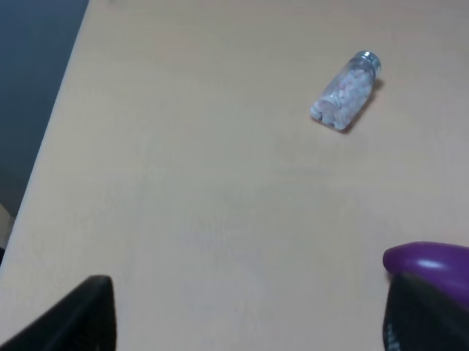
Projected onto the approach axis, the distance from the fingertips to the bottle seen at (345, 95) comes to 32.5 centimetres.
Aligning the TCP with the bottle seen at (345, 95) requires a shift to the right.
